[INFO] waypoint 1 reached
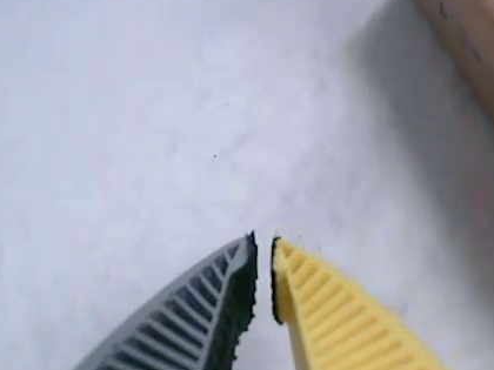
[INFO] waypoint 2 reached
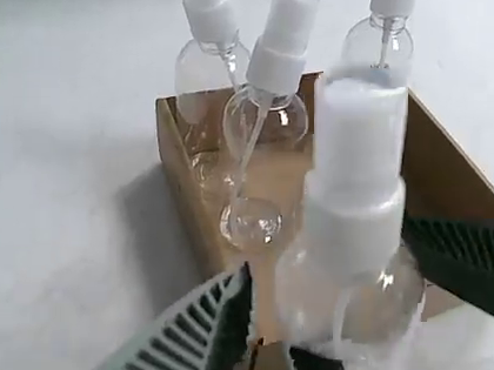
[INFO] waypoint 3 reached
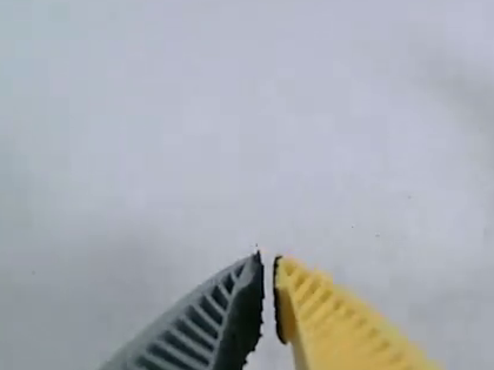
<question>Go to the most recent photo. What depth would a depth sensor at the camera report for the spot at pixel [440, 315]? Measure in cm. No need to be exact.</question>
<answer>19 centimetres</answer>
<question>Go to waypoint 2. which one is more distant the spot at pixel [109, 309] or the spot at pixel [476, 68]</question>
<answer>The spot at pixel [476, 68]</answer>
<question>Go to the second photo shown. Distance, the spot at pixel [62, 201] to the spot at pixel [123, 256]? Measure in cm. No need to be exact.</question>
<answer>5 centimetres</answer>
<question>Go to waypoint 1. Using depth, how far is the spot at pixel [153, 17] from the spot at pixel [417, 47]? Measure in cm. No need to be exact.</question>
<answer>14 centimetres</answer>
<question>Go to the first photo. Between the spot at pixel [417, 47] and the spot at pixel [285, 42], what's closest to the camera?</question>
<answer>The spot at pixel [417, 47]</answer>
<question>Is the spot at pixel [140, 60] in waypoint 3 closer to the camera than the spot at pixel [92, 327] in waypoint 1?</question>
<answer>Nope</answer>
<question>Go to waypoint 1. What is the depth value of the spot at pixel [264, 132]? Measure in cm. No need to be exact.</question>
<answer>20 centimetres</answer>
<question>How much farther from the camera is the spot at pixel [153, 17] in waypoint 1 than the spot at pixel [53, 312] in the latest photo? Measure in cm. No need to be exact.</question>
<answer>6 centimetres</answer>
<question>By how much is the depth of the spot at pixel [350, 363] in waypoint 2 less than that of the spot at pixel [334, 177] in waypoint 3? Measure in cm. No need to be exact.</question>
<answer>8 centimetres</answer>
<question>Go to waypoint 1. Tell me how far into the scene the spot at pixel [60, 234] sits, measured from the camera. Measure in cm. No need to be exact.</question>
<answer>23 centimetres</answer>
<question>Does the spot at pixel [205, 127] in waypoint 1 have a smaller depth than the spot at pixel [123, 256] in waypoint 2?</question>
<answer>Yep</answer>
